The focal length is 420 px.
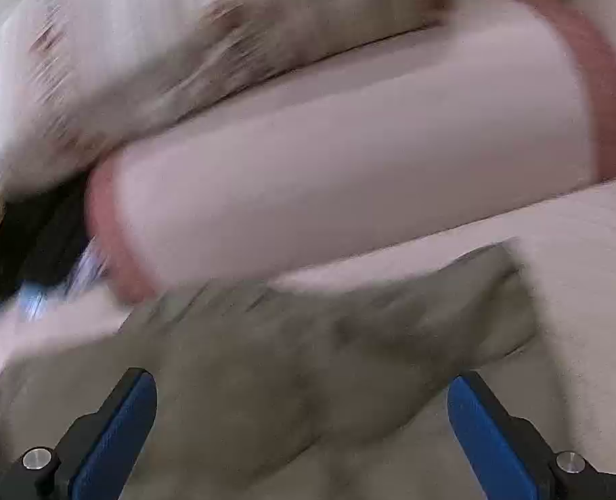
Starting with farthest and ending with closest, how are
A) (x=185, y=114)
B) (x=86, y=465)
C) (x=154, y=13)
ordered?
1. (x=185, y=114)
2. (x=154, y=13)
3. (x=86, y=465)

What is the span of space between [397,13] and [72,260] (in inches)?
24.92

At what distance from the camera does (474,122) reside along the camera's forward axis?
1.429ft

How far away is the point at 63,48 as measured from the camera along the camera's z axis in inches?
18.42

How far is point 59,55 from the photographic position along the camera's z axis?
0.47m

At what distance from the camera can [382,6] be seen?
1.363ft

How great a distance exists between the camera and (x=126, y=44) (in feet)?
1.46

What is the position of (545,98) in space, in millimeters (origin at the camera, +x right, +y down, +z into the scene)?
(282, -181, 414)

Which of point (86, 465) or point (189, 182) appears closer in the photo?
point (86, 465)

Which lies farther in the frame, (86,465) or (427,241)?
(427,241)

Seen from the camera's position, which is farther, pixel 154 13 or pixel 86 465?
pixel 154 13

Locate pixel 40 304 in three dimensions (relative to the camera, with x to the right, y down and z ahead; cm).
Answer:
(-47.7, 9.5, 63.1)

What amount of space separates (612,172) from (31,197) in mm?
948

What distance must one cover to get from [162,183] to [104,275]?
0.24 metres

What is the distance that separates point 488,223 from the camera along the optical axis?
18.72 inches

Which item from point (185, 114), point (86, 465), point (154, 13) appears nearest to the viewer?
point (86, 465)

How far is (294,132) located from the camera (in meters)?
0.48

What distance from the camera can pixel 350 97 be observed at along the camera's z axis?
461mm

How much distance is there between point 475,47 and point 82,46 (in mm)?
512

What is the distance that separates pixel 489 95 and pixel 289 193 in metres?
0.27

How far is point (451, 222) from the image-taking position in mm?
490

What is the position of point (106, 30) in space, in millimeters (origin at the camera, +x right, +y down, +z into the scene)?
(-264, -292, 450)

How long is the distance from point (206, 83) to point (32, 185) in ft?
1.24
